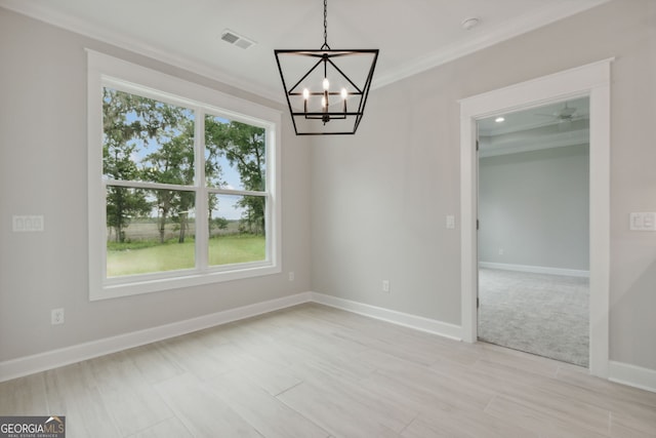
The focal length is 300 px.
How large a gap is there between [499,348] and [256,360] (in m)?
2.23

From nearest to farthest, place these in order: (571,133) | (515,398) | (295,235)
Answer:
1. (515,398)
2. (295,235)
3. (571,133)

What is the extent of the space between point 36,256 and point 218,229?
1603mm

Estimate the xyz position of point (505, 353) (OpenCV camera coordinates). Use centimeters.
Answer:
(160, 121, 271)

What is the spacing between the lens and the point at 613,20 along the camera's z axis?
2.24m

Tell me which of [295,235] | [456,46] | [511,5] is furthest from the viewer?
[295,235]

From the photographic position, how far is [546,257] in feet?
21.9

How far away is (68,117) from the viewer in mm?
2535

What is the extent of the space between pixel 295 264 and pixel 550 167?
6.07 metres

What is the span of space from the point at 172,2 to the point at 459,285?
3523 mm

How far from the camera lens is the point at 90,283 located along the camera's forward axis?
8.59ft

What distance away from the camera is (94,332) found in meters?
2.64

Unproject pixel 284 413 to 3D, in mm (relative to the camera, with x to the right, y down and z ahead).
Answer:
(-269, 1201, 1855)

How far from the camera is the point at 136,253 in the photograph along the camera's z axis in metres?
3.00

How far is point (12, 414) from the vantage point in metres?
1.83

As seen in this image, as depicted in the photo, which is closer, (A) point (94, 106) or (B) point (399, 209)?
(A) point (94, 106)

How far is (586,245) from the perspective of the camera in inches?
243

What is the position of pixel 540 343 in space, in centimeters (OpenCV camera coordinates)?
(207, 120, 292)

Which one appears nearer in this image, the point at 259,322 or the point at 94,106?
the point at 94,106

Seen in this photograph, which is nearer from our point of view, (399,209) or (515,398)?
(515,398)

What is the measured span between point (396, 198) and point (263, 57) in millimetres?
2099

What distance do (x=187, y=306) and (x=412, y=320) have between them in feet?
8.12

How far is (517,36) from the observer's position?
2.65 m
